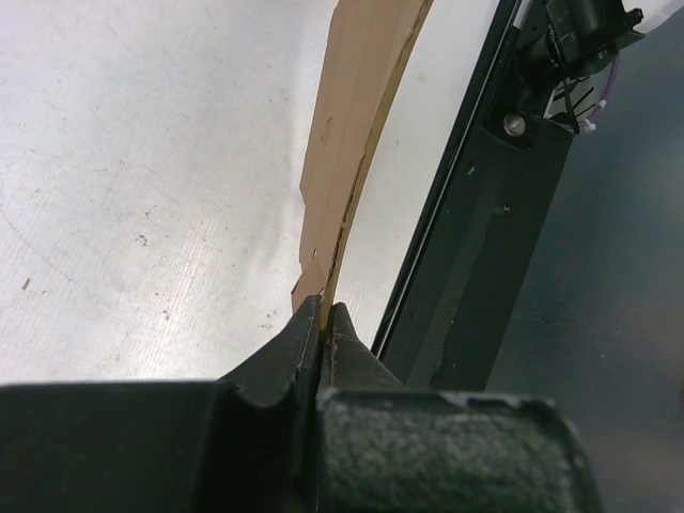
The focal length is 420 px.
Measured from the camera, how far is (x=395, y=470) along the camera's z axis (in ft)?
0.096

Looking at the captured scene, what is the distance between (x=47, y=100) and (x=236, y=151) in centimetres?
18.6

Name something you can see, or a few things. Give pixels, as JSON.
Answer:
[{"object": "sheet", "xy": [358, 139]}]

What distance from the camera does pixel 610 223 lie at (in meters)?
0.554

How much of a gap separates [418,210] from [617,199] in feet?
0.948

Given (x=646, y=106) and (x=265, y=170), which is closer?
(x=265, y=170)

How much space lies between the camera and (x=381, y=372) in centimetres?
8.4

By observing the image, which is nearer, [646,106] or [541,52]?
[541,52]

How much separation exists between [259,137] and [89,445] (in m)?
0.454

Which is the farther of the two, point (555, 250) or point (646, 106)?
point (646, 106)

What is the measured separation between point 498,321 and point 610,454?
24.0cm

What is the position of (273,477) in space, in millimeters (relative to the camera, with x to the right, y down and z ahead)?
(-9, 30, 59)

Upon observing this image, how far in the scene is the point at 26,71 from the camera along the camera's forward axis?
1.330 feet

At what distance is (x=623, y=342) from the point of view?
21.70 inches

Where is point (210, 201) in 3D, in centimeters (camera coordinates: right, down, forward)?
(-13.6, -6.3, 44.0)

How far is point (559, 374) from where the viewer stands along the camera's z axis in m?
0.527

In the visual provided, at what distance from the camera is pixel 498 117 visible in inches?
20.37

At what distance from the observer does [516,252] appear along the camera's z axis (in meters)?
0.520
